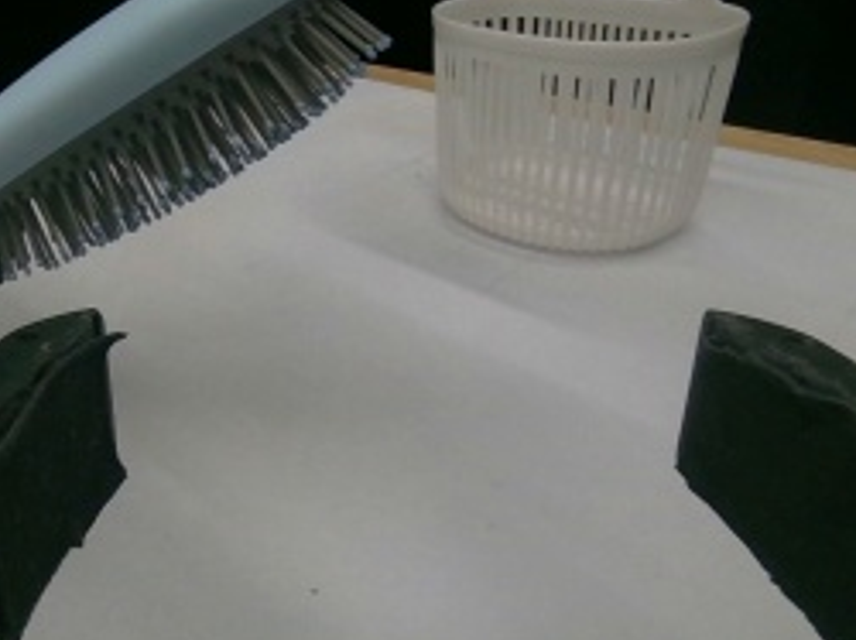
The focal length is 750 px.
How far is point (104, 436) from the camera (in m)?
0.091
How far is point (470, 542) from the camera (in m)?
0.204
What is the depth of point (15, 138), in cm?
16.2
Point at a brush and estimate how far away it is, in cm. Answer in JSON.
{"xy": [203, 70], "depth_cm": 16.3}
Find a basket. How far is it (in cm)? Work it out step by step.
Pixel: (583, 77)
Edge pixels: (436, 87), (727, 87)
Size in the image = 727 - 436 = 291 px
True size ≈ 12.1 cm
Distance from the camera = focal length * true size / size in the image = 750 * 12.1 / 291 = 31.2 cm
